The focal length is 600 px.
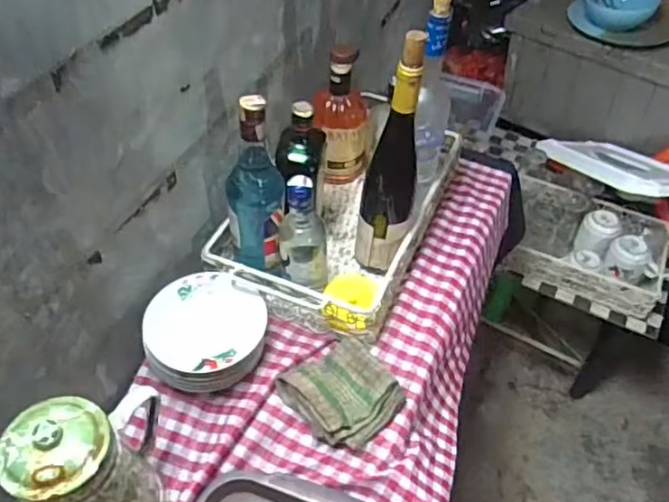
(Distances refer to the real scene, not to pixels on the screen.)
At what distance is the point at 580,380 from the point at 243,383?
1169 mm

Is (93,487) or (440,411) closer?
(93,487)

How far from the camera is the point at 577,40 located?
147.4 cm

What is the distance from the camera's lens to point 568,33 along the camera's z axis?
58.42 inches

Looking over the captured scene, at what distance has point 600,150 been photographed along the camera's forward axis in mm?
1509

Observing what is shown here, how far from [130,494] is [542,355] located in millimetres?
1297

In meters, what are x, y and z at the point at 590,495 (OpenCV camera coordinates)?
(0.620, 0.591, 1.453)

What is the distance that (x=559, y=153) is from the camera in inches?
59.08

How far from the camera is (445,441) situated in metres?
0.79

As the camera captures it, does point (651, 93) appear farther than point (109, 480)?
Yes

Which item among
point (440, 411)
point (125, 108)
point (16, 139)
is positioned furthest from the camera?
point (440, 411)

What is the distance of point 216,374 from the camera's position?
2.326 ft

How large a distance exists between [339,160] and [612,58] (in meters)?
0.88

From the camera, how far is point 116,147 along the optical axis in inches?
25.27

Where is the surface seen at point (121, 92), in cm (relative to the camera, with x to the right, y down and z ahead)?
(-22.0, -16.3, 61.9)

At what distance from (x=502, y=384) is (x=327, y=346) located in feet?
3.19

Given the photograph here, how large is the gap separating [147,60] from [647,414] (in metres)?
1.54

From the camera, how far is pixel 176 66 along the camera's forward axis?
0.69 metres

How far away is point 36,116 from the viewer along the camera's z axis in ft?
1.74

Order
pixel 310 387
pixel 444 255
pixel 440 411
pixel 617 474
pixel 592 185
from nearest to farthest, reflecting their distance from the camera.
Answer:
pixel 310 387, pixel 440 411, pixel 444 255, pixel 592 185, pixel 617 474

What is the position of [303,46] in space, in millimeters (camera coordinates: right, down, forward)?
(-51, -339, 995)

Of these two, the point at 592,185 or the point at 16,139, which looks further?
the point at 592,185

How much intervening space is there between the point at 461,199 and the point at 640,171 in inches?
24.97
